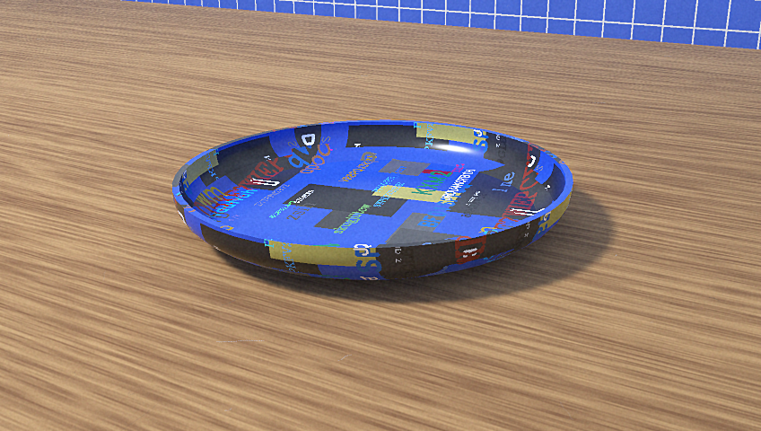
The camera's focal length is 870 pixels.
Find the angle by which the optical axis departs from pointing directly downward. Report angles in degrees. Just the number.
69
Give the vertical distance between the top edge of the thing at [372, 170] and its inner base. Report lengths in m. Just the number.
0.017
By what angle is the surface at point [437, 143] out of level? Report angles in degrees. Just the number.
59
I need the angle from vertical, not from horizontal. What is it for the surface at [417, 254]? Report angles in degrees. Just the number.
6
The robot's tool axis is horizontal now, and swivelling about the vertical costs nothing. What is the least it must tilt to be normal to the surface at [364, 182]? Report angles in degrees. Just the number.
90
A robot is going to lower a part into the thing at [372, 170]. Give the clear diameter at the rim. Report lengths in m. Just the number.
0.160
